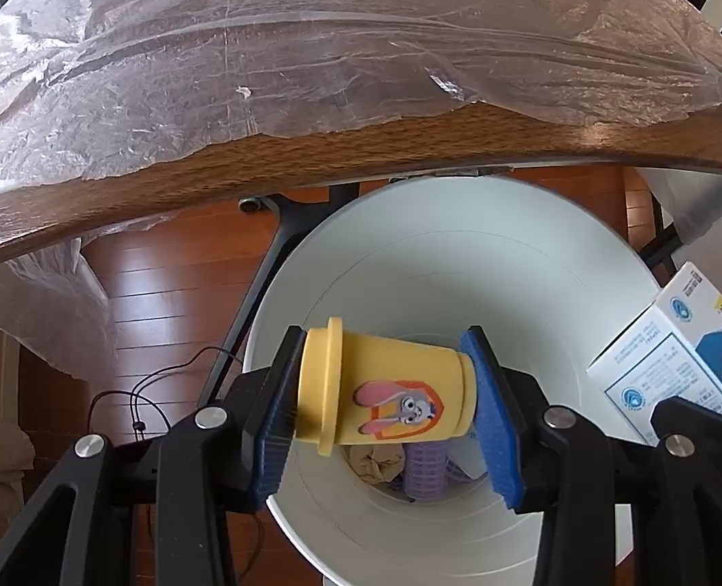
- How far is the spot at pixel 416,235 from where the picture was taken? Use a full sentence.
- From where the picture was taken, the spot at pixel 416,235 is about 28 cm away.
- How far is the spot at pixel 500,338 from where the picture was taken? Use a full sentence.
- From where the picture was taken, the spot at pixel 500,338 is about 38 cm away.
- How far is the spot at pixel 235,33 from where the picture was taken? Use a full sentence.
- From where the picture was taken, the spot at pixel 235,33 is about 16 cm away.
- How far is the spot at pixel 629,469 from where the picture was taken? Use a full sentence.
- From where the picture was taken, the spot at pixel 629,469 is about 7 cm away.
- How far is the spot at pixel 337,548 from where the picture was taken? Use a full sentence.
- From where the picture was taken, the spot at pixel 337,548 is about 20 cm away.
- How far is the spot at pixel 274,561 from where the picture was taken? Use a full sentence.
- From where the picture was taken, the spot at pixel 274,561 is about 76 cm away.
